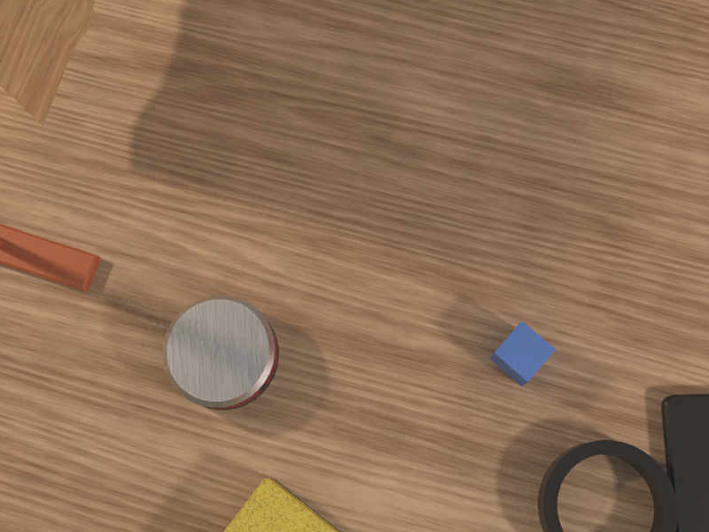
Q1. I need to know if point (674, 162) is closer than 39 cm to the camera. Return a boolean.
A1. false

Q2. quick check: point (118, 172) or point (237, 531) closer to cam?
A2. point (237, 531)

Q3. So how far is the cube at (522, 353) from the can at (220, 353)? (Unit: cm)
A3. 22.4

Q4. please estimate depth for the cube at (522, 353)
(Unit: cm)
A4. 65.9

Q5. Measure the straight-line distance from point (118, 172) to point (237, 531). (Unit: cm)
A5. 30.6

Q6. Tell me if the can at (220, 353) is beyond 45 cm from the camera. Return a boolean.
A6. true

